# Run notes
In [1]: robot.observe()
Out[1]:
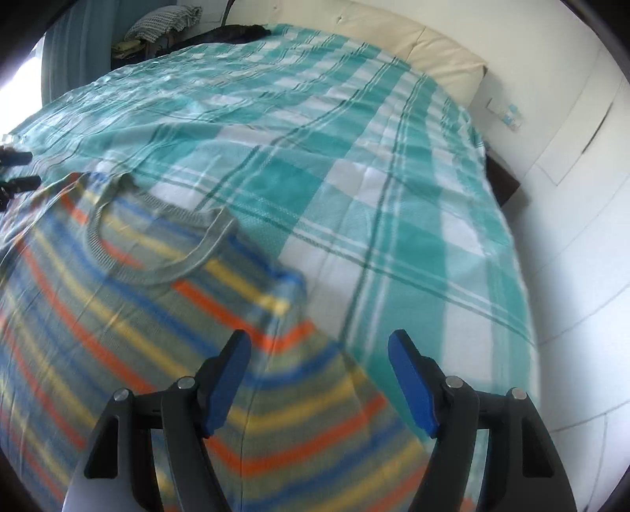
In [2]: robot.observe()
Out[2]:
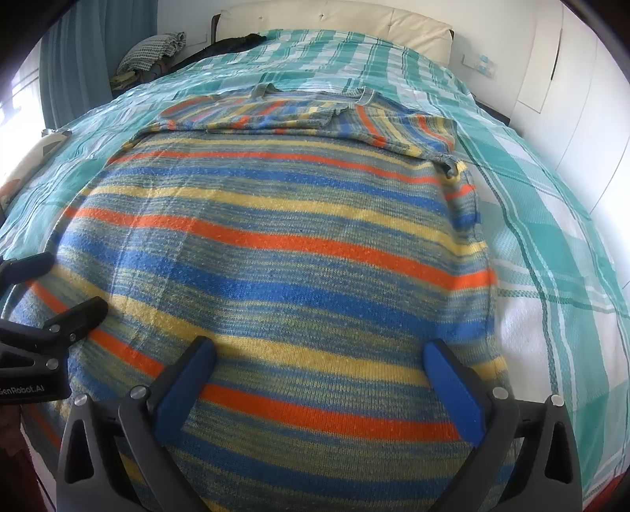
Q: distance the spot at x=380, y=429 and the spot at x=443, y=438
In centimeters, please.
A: 3.0
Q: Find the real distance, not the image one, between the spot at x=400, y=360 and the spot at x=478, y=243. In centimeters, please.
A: 9.7
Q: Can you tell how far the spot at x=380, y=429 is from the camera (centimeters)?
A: 7.7
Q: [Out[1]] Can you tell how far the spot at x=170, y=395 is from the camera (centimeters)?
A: 6.2
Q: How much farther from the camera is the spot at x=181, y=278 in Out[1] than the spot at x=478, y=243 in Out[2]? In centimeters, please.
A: 4.0
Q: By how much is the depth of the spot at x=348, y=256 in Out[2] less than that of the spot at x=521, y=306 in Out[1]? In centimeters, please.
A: 14.5
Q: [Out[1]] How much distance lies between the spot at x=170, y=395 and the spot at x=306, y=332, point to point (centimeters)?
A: 11.9
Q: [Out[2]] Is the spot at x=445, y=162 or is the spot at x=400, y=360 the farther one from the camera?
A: spot at x=445, y=162
